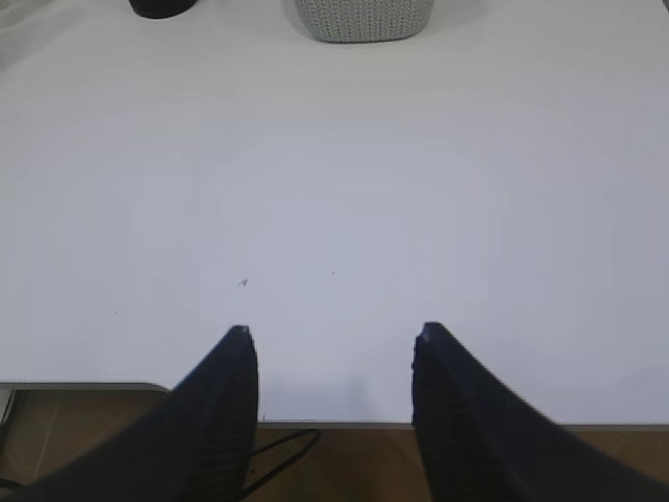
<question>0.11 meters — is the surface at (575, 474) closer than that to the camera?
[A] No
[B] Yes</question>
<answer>[B] Yes</answer>
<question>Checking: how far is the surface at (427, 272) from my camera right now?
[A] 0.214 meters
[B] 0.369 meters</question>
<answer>[B] 0.369 meters</answer>
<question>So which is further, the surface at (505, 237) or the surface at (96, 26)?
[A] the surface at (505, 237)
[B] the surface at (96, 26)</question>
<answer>[B] the surface at (96, 26)</answer>
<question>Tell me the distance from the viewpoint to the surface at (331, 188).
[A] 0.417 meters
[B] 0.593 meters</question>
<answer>[A] 0.417 meters</answer>
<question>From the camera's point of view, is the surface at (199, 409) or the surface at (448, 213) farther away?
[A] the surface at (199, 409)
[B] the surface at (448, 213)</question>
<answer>[B] the surface at (448, 213)</answer>
